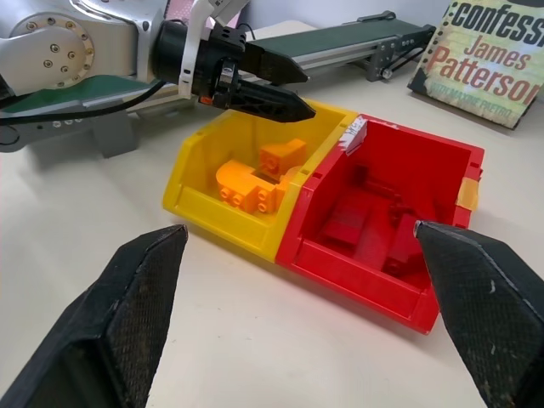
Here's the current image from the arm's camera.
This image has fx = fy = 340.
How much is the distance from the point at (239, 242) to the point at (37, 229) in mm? 200
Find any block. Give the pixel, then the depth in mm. (284, 155), 348 mm
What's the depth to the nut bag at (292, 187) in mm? no nut bag in view
